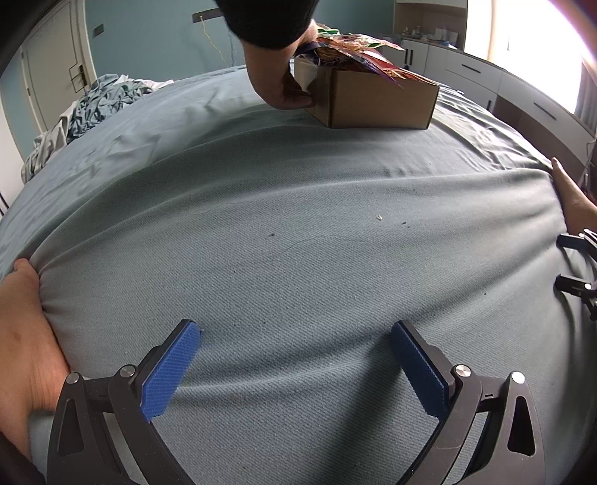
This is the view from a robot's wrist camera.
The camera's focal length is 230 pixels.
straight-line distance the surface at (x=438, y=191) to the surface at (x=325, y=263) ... 13.8 cm.
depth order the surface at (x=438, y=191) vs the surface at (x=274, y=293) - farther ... The surface at (x=438, y=191).
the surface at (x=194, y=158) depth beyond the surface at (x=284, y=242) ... 6.3 cm.
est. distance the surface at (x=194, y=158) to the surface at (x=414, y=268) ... 22.0 cm.
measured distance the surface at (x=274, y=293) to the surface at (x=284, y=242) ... 3.4 cm.
